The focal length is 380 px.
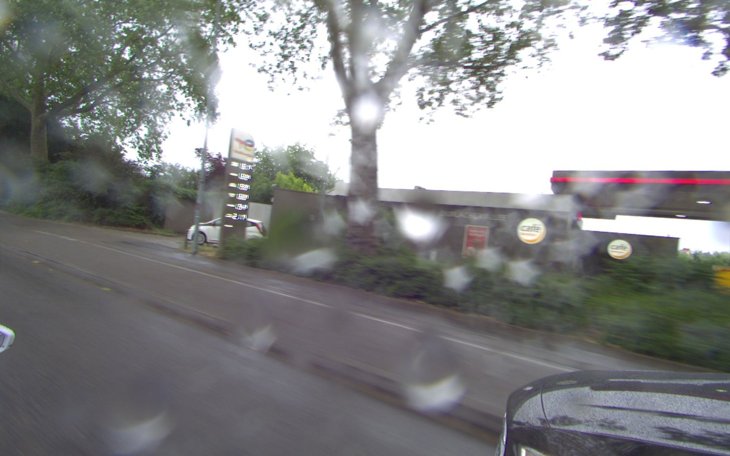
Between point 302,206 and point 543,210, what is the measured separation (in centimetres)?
1370

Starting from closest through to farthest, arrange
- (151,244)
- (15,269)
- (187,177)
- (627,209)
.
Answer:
(15,269), (151,244), (627,209), (187,177)

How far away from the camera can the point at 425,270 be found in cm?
855

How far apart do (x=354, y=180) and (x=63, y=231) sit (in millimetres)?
13220

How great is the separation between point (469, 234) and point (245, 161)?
1309 cm

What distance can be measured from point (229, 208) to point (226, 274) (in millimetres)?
4509

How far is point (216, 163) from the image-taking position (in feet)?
87.2

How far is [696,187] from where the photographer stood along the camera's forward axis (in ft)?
52.0

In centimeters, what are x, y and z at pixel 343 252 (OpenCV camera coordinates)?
(-61, 38, 996)

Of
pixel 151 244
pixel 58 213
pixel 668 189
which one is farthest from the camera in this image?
pixel 58 213

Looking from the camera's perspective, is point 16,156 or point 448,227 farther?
point 16,156

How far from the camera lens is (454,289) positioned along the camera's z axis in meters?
8.04

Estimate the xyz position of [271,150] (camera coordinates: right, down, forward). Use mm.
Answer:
(-10841, -9604, 42566)

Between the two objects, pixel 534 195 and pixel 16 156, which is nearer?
pixel 534 195

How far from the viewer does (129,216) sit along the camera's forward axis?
19.5 metres

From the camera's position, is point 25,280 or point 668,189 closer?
point 25,280

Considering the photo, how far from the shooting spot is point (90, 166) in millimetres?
19069

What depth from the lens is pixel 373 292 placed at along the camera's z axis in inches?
353

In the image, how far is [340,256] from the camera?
32.6 feet

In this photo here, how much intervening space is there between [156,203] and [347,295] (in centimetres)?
1606

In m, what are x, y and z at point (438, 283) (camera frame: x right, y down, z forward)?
(1.58, 0.95, 8.22)

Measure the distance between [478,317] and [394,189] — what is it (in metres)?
16.5

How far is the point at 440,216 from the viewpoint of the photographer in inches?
878
